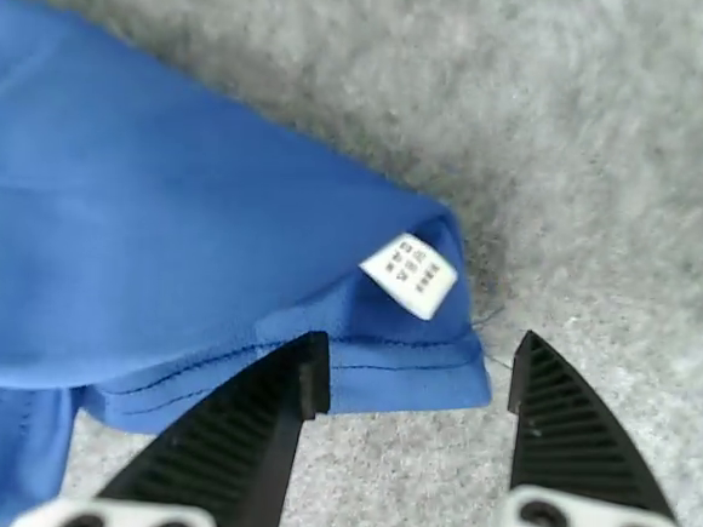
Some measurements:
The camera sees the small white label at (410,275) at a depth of 11.3 cm.
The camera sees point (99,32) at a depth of 11.1 cm.
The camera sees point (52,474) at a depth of 12.6 cm.
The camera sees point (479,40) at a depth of 11.5 cm.
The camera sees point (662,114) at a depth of 11.8 cm.
